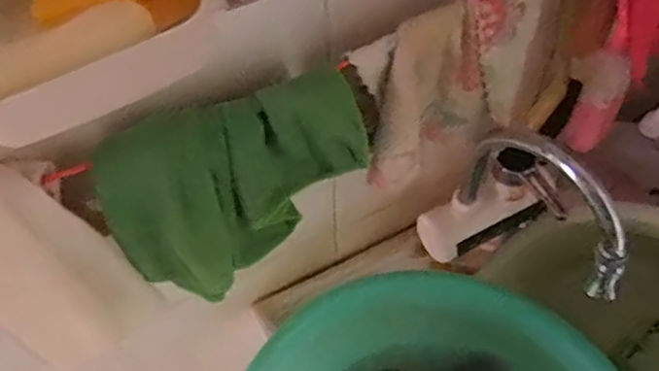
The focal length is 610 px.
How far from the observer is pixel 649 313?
2.307 ft

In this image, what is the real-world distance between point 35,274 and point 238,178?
0.447ft

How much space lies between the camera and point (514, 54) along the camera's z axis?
0.468 m

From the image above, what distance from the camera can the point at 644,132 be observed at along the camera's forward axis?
0.678 meters

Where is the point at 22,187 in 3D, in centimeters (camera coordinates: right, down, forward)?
(-17.9, 0.1, 35.8)

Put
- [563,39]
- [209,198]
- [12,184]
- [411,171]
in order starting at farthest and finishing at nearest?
[563,39] → [411,171] → [209,198] → [12,184]

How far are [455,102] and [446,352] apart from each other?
0.259 m

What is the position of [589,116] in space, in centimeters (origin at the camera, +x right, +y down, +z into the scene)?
(26.0, -7.0, 61.4)

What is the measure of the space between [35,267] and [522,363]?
44.0 centimetres

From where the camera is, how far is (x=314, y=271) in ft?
2.310

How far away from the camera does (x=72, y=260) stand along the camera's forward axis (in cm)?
37.7

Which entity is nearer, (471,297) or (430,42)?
(430,42)

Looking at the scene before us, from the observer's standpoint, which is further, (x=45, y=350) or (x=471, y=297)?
(x=471, y=297)

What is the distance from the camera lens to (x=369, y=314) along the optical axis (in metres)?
0.627

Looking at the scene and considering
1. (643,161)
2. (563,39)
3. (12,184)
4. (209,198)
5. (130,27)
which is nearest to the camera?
(130,27)

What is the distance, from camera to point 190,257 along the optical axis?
0.417 meters

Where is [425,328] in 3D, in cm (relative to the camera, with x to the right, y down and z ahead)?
(9.7, 14.5, 62.0)

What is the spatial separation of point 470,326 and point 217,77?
36.8 cm

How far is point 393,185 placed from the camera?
478 millimetres

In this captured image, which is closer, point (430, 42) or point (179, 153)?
point (179, 153)

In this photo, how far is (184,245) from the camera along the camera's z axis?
41.0cm

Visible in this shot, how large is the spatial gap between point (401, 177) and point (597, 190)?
0.149 meters

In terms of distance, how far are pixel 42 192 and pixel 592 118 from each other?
19.85 inches
